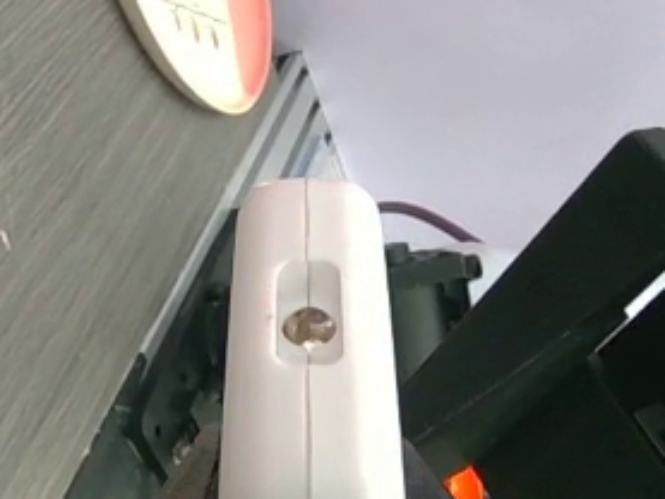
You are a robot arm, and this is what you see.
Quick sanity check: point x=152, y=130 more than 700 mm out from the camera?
No.

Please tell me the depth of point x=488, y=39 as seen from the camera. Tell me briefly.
Looks like 729 mm.

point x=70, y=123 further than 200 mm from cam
Yes.

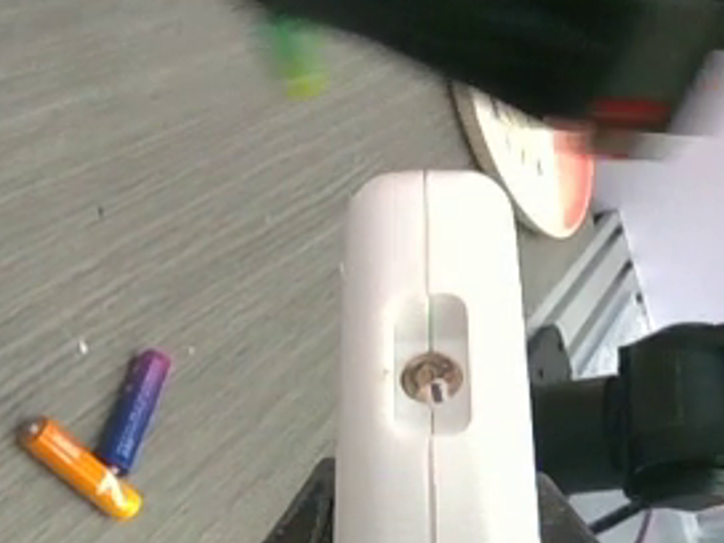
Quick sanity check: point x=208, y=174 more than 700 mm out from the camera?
No.

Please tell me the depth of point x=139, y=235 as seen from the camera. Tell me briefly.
Looks like 362 mm.

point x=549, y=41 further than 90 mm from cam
Yes.

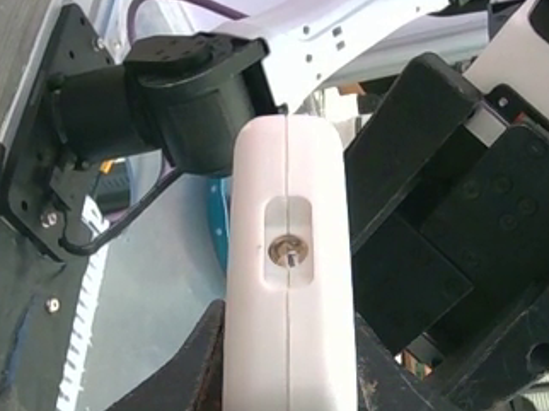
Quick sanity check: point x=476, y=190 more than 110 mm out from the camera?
Yes.

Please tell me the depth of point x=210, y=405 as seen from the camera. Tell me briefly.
Looks like 94 mm.

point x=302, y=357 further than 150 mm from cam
No.

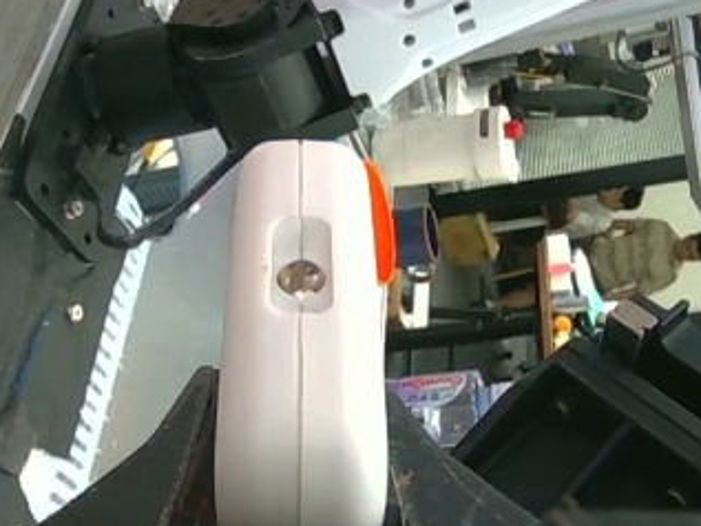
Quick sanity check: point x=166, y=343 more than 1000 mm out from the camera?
No.

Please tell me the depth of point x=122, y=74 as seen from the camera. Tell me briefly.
Looks like 456 mm.

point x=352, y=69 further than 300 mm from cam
Yes.

